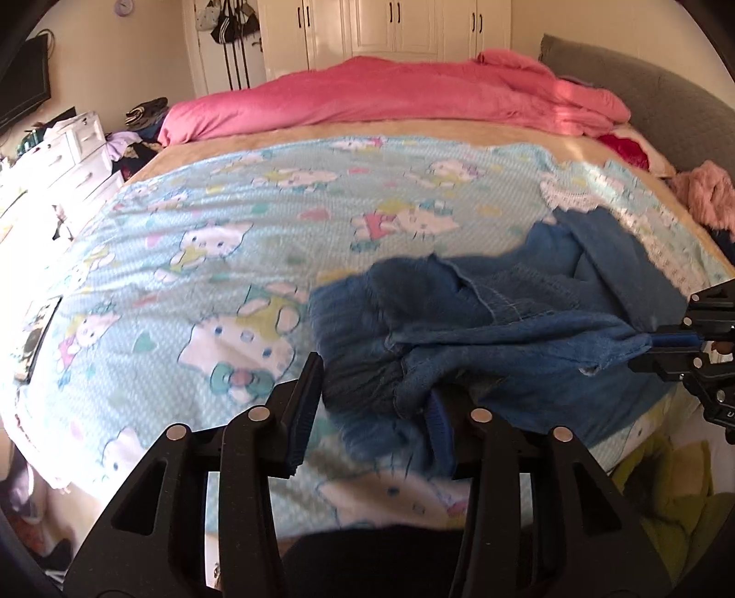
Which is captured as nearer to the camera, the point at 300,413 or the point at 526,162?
the point at 300,413

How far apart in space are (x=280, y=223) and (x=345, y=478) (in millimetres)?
268

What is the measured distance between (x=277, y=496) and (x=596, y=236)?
382 mm

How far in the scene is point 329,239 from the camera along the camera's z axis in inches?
11.39

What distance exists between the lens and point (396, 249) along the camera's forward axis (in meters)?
0.278

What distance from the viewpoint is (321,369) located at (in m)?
0.112

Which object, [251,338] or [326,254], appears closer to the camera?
[251,338]

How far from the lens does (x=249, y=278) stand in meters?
0.250

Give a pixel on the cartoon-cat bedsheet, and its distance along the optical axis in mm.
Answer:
(221,239), 297 mm

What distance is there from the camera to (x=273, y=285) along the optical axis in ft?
0.786

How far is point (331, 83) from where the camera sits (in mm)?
632

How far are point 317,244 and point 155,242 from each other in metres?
0.236

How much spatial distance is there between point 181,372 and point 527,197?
464 millimetres

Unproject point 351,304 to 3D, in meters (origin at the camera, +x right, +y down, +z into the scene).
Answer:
(-0.008, 0.005, 0.151)

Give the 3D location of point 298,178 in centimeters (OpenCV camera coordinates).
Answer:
(-10.1, -17.0, 38.6)

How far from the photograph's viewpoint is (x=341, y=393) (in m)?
0.122

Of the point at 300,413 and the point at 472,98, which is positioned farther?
the point at 472,98

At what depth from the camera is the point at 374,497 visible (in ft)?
0.425

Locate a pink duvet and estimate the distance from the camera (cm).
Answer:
(391,97), 62.0 cm
